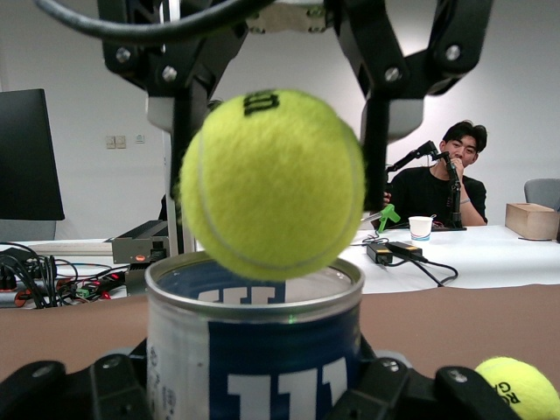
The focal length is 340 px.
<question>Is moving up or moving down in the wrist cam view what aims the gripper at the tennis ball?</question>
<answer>up</answer>
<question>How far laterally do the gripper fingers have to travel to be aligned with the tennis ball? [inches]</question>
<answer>right: 0.3 inches</answer>
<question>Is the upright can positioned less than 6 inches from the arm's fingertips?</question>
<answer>yes</answer>
